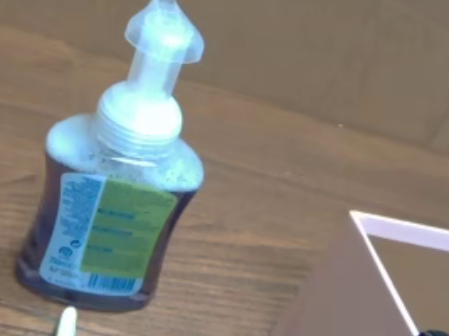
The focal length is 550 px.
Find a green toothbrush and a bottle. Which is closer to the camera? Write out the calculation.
Green toothbrush: at (66, 328), depth ≈ 28.4 cm
Bottle: at (121, 163), depth ≈ 25.6 cm
Comparison: 25.6 < 28.4
Closer to the camera: bottle
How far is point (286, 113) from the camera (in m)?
0.622
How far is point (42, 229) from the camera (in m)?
0.288
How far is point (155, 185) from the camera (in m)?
0.262
